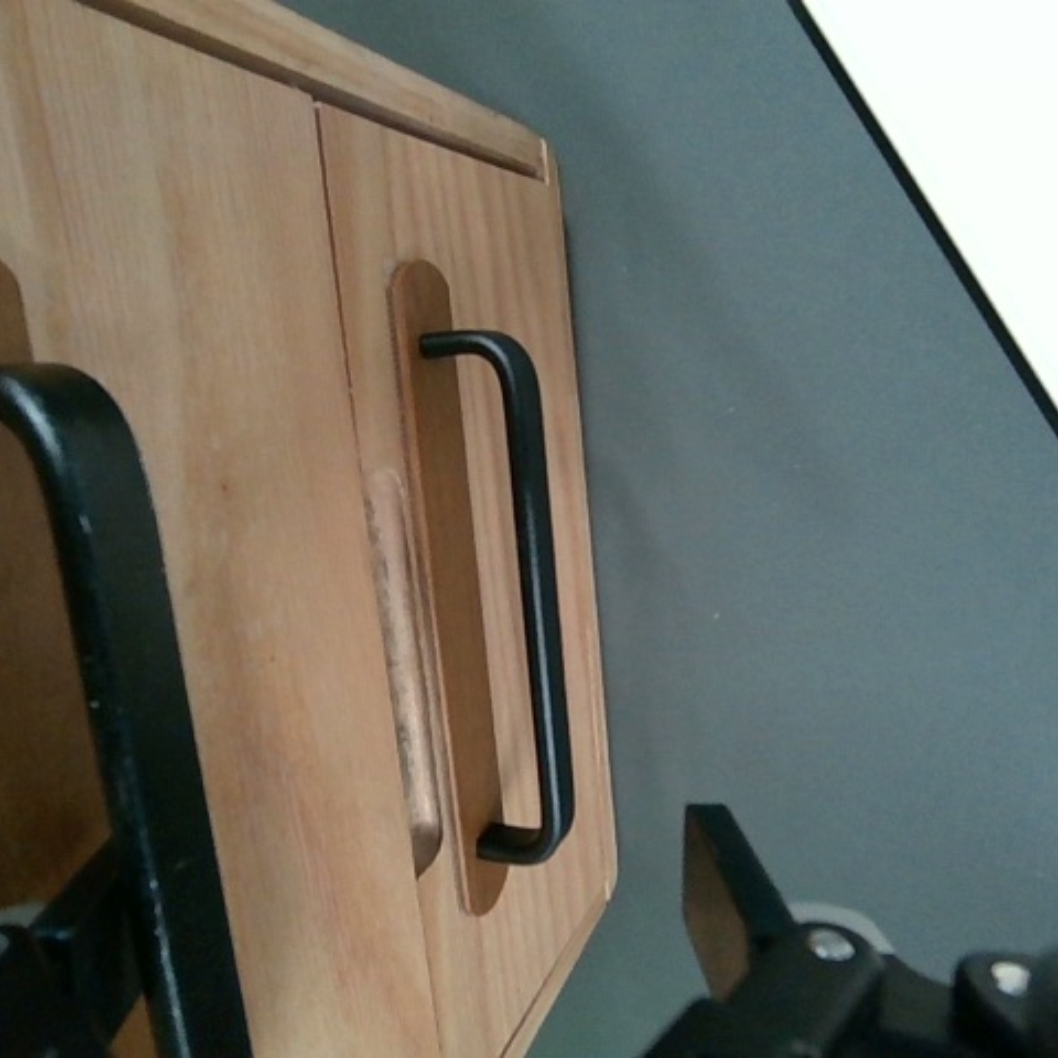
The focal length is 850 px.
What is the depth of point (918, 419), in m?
0.314
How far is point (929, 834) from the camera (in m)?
0.345
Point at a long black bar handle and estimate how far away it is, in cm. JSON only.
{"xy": [67, 424], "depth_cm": 11.2}
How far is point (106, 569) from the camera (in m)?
0.113
